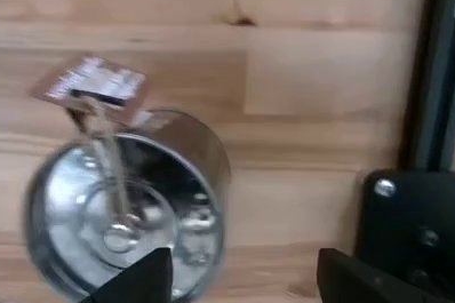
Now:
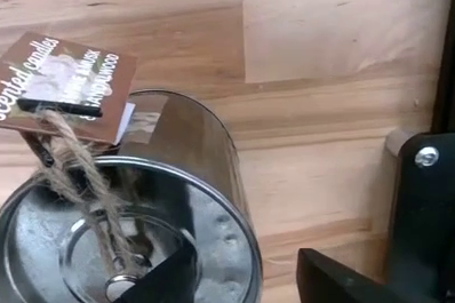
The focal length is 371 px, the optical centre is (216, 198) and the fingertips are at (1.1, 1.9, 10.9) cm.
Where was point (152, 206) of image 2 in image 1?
[150, 181]
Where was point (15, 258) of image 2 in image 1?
[42, 207]
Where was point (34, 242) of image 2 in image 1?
[60, 196]
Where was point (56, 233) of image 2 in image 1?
[77, 190]
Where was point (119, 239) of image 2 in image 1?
[122, 200]
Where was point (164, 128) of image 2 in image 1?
[170, 129]
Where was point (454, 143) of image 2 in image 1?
[408, 179]
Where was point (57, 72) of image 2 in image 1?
[99, 78]
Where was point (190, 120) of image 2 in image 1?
[194, 130]
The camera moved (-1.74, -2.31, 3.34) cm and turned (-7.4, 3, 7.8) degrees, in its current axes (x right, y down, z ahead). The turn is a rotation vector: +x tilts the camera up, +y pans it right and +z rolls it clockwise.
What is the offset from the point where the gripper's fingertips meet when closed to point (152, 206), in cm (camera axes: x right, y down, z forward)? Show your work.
In image 1: (150, 181)
Lens distortion: small
Without the rotation = (150, 181) rotated by (7.4, -3, -7.8) degrees = (124, 143)
Disparity in y = 143 - 206 = -63 px
Pixels from centre = 143 - 198 = -55 px
Depth = (focal length * move down - pixels from centre * move ahead) / disparity = (371 * (-2.31) - (-55) * 3.34) / (-63) = (-857.01 - (-183.7)) / (-63) = -673.31 / (-63) = 10.7 cm
Right of the camera = (x - centre x) * depth / focal length = (152 - 216) * 10.7 / 371 = -1.8 cm
Down from the camera = (y - centre y) * depth / focal length = (206 - 198) * 10.7 / 371 = 0.2 cm
Offset = (right, down, depth) - fingertips = (-1.8, 0.2, 10.7) - (1.1, 1.9, 10.9) = (-2.9, -1.7, -0.2) cm
If I closed now, would that point be between the fingertips? maybe
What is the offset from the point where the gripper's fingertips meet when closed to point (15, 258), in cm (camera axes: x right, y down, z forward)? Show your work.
In image 1: (42, 207)
Lens distortion: small
Without the rotation = (42, 207) rotated by (7.4, -3, -7.8) degrees = (17, 184)
Disparity in y = 184 - 258 = -74 px
Pixels from centre = 184 - 198 = -14 px
Depth = (focal length * move down - pixels from centre * move ahead) / disparity = (371 * (-2.31) - (-14) * 3.34) / (-74) = (-857.01 - (-46.76)) / (-74) = -810.25 / (-74) = 10.9 cm
Right of the camera = (x - centre x) * depth / focal length = (15 - 216) * 10.9 / 371 = -5.9 cm
Down from the camera = (y - centre y) * depth / focal length = (258 - 198) * 10.9 / 371 = 1.8 cm
Offset = (right, down, depth) - fingertips = (-5.9, 1.8, 10.9) - (1.1, 1.9, 10.9) = (-7.0, -0.1, 0.0) cm
If I closed now, would that point be between the fingertips? no
